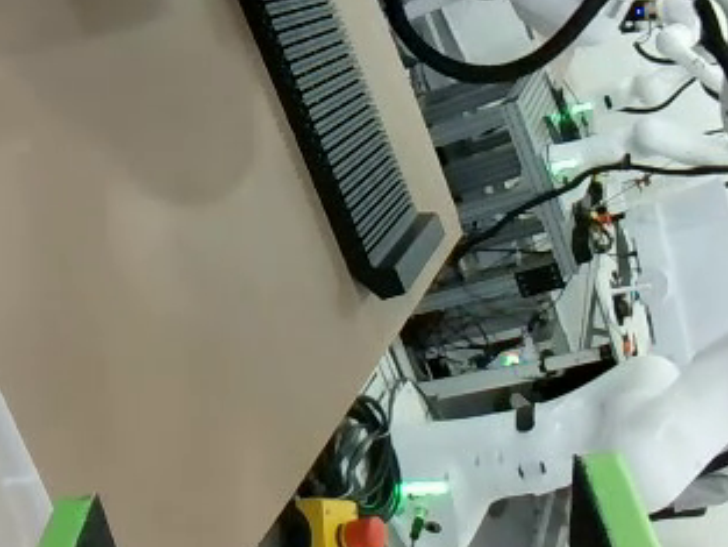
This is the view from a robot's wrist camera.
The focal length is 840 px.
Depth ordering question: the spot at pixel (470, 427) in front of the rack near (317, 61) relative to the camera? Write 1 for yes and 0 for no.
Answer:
0
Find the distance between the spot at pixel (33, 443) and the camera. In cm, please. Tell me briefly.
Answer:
Estimated at 43.8 cm.
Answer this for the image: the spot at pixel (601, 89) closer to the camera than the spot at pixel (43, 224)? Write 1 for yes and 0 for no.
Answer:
0
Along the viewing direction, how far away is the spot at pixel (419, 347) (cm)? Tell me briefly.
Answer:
About 325.3 cm from the camera.
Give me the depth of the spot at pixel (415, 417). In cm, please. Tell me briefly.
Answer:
114.9 cm.
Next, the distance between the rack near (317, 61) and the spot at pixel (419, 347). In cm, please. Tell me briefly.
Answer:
Approximately 246.2 cm.
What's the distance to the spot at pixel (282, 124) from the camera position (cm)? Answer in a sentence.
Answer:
It's 79.7 cm away.
